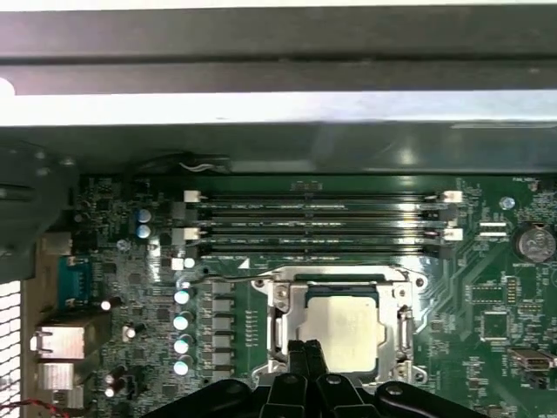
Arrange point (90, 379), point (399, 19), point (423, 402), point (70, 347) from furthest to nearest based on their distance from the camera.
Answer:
point (90, 379) > point (70, 347) > point (423, 402) > point (399, 19)

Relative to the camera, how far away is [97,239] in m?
0.206

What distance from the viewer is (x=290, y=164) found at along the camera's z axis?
180 millimetres

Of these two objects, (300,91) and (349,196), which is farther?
(349,196)

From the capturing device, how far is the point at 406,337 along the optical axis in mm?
195

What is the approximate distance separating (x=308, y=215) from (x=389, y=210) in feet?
0.155

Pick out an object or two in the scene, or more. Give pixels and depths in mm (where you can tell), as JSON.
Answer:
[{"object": "thin wire lever", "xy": [218, 278]}, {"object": "cpu cover", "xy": [403, 324], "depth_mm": 195}]

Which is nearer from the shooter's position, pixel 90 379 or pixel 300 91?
pixel 300 91

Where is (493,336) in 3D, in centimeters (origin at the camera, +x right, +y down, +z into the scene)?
(12.7, 7.2, 20.1)

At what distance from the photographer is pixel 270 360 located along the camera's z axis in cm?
19.8

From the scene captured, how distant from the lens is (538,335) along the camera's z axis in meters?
0.201

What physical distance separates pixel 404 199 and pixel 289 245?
0.072 meters

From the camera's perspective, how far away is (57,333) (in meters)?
0.176

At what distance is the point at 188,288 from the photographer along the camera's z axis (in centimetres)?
20.2

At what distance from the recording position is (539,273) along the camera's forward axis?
20.1 cm

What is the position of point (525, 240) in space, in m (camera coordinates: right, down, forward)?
(0.142, 0.015, 0.196)

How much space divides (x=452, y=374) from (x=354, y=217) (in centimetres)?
11.0

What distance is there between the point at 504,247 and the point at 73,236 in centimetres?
24.6
